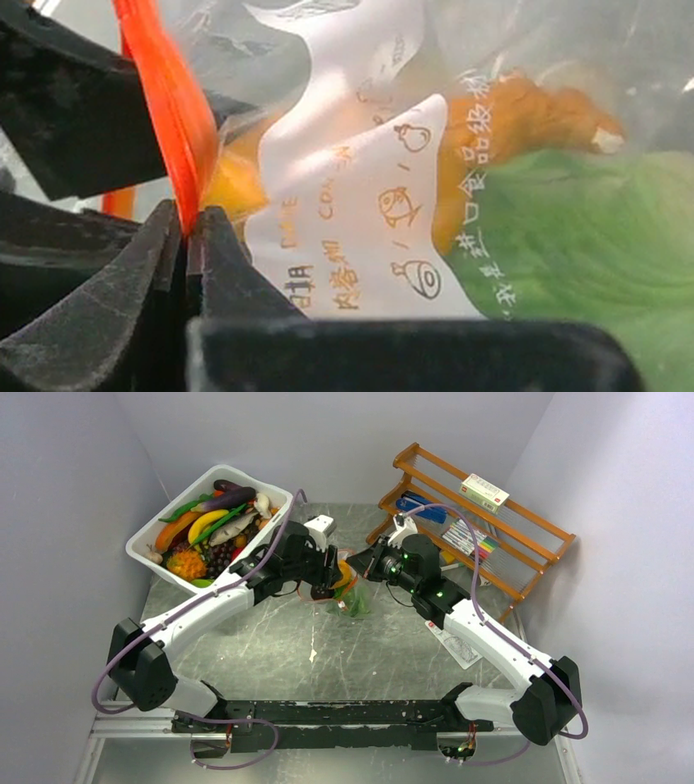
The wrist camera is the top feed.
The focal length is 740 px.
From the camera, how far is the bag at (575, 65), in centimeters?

37.7 cm.

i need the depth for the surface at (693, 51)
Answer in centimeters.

35.9 cm.

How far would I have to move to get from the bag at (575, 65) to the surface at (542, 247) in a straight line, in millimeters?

124 mm.

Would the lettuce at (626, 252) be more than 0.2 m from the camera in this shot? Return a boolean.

True

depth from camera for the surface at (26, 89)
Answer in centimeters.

19.7 cm.

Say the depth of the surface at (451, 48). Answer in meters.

0.414 m.

